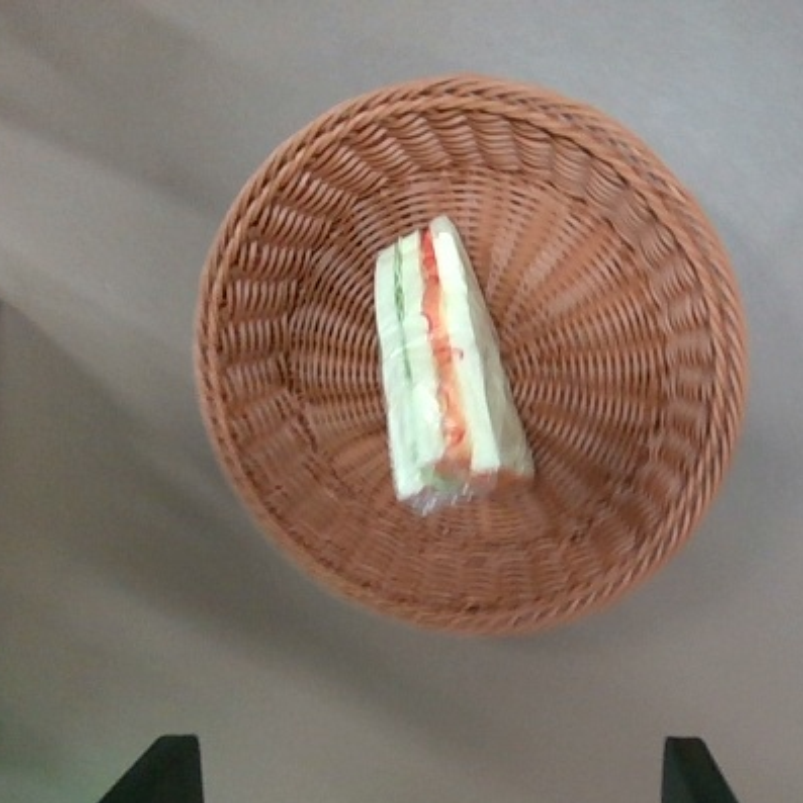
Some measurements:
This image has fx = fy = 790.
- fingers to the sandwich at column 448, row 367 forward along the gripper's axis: 21.8 cm.
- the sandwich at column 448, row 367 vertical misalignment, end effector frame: Up 7.7 cm.
